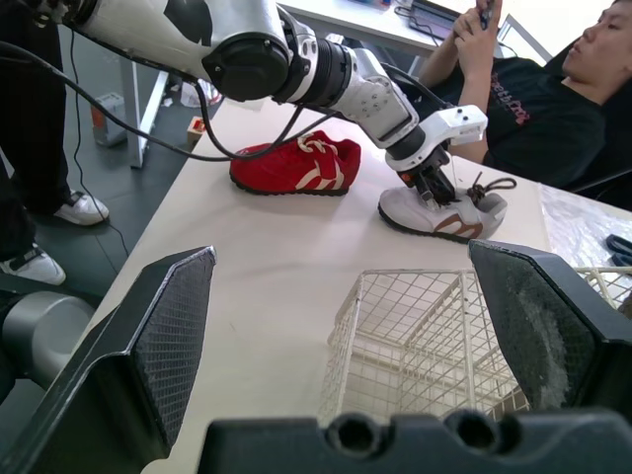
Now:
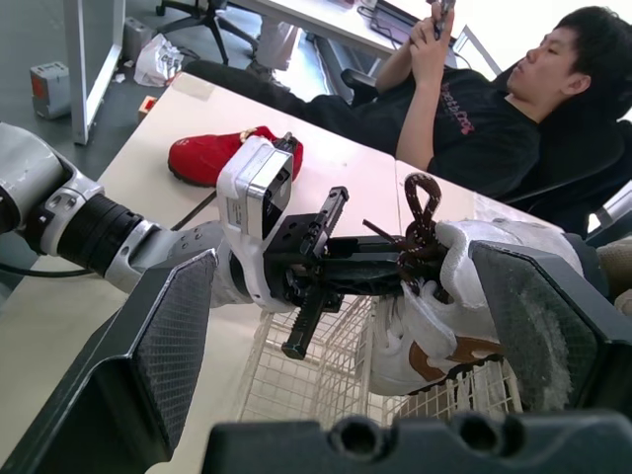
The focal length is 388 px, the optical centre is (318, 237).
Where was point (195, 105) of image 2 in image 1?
[249, 117]
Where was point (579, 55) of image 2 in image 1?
out of view
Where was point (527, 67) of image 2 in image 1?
[585, 47]
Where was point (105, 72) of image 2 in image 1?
[154, 98]
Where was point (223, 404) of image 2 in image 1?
[307, 410]
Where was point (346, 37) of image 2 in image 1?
[384, 38]
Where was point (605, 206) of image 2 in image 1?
out of view
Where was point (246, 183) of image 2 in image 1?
moved
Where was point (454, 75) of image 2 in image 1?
[502, 65]
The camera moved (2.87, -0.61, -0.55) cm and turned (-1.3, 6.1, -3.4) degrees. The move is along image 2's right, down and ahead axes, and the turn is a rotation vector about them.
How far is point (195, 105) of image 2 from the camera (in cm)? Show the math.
Same point in image 1: (249, 117)
Lens distortion: small
With the camera's turn undone = (249, 117) rotated by (1.3, -6.1, 3.4) degrees = (213, 99)
Shift in x = 213 - 195 = 18 px
Pixels from centre = 213 - 318 = -105 px
Depth = (focal length * move right - pixels from centre * move ahead) / shift = (388 * 2.87 - (-105) * (-0.55)) / 18 = (1113.56 - 57.75) / 18 = 1055.81 / 18 = 58.7 cm
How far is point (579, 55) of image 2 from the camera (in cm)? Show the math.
Same point in image 1: out of view, so can't triangulate
Depth by eye: about 83.0 cm
